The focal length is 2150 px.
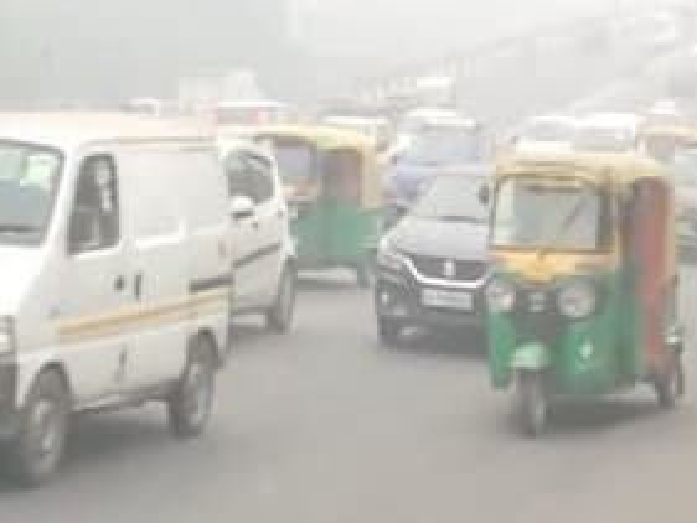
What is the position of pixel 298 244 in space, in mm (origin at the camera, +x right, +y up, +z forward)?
(-528, 185, 22897)

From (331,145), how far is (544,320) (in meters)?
8.71

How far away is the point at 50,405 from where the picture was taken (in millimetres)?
10956

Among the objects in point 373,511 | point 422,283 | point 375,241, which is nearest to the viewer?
point 373,511

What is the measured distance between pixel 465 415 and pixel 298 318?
5.84 meters

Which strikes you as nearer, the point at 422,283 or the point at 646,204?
the point at 646,204

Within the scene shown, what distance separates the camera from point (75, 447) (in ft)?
39.9

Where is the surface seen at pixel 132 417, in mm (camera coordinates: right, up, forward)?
(-1345, -974, 13405)

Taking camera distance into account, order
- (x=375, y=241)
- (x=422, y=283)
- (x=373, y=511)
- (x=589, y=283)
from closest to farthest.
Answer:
(x=373, y=511) → (x=589, y=283) → (x=422, y=283) → (x=375, y=241)

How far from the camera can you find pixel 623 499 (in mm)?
11613

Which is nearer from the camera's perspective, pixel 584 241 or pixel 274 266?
pixel 584 241

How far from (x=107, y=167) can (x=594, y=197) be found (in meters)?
3.97

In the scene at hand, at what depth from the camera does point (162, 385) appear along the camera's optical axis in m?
12.5

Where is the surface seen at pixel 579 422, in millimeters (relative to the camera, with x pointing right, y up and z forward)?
(1572, -1098, 14795)

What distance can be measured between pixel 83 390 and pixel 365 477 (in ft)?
5.52

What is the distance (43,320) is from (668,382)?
6.12 m

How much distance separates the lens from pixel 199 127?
13670 mm

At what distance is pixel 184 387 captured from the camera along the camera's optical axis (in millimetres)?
12769

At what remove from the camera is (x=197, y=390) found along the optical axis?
42.4 feet

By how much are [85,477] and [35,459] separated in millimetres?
528

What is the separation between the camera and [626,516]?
1106 cm

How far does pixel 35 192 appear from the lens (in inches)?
439
